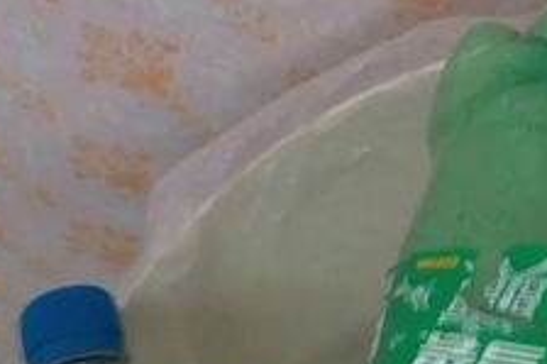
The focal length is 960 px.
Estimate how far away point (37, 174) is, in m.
0.541
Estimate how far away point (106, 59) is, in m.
0.441
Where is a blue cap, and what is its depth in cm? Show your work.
Position in the image: (69, 323)
Edge pixels: (22, 340), (118, 314)
Size in pixels = sqrt((118 - 22)**2 + (340 - 314)**2) = 99 px
Physical size ~ 2.9 cm
Distance from the camera = focal length * physical size / size in pixels = 960 * 2.9 / 99 = 28.1 cm
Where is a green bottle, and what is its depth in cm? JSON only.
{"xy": [531, 348], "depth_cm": 17.3}
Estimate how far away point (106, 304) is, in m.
0.284
